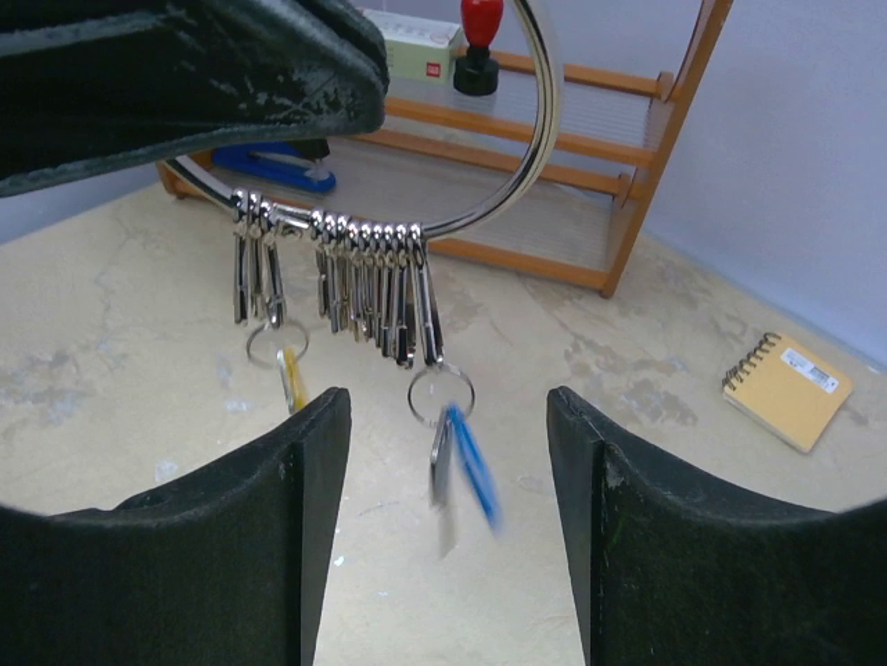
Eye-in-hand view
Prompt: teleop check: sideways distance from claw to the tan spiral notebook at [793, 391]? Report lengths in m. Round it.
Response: Around 0.30 m to the right.

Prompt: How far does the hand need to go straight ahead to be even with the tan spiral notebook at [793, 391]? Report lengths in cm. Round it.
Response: Close to 18 cm.

